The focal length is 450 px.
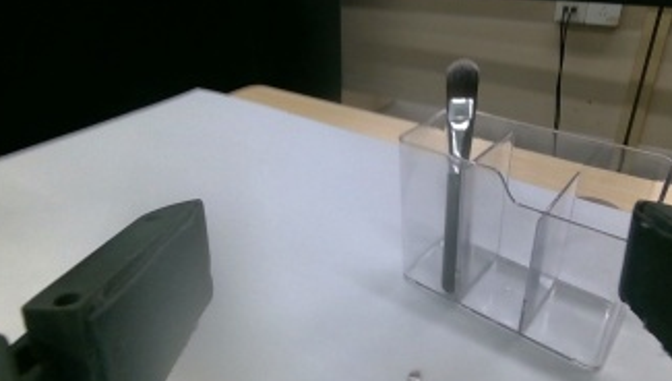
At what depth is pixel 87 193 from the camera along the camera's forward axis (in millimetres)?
434

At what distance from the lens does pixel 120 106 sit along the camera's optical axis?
1208 millimetres

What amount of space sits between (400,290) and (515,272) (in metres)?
0.082

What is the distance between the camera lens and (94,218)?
15.55 inches

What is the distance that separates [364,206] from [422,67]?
1.363 metres

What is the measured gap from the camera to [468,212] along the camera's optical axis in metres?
0.231

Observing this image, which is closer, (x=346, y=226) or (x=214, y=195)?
(x=346, y=226)

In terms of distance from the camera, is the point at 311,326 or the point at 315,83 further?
the point at 315,83

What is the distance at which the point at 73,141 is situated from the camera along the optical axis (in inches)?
21.44

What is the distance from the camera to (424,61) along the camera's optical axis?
5.260 feet

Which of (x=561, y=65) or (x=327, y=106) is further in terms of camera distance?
(x=561, y=65)

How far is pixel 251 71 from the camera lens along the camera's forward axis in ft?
4.975

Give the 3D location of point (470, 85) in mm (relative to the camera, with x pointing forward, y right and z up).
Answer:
(266, 82, 63)

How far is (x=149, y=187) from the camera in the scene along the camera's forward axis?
1.421ft

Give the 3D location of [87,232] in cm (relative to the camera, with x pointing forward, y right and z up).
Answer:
(37.5, -19.7, -3.4)

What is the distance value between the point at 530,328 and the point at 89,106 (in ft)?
3.842

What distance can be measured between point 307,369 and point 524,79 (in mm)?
1384
